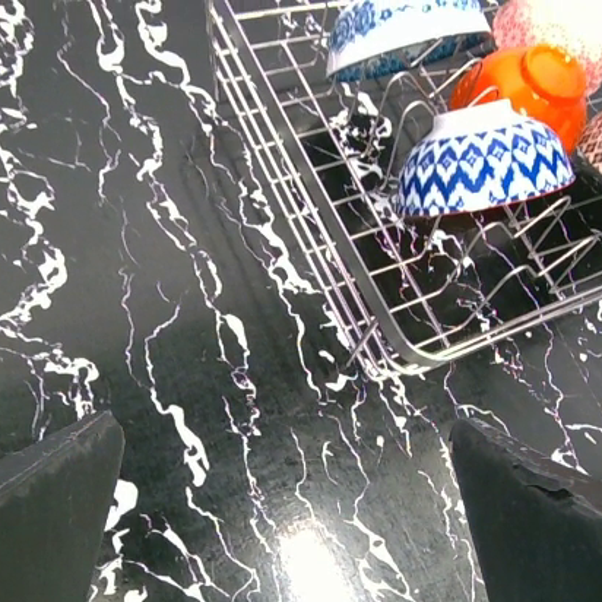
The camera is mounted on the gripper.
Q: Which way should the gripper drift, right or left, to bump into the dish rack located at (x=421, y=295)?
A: right
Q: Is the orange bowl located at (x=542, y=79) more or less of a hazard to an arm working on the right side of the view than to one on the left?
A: more
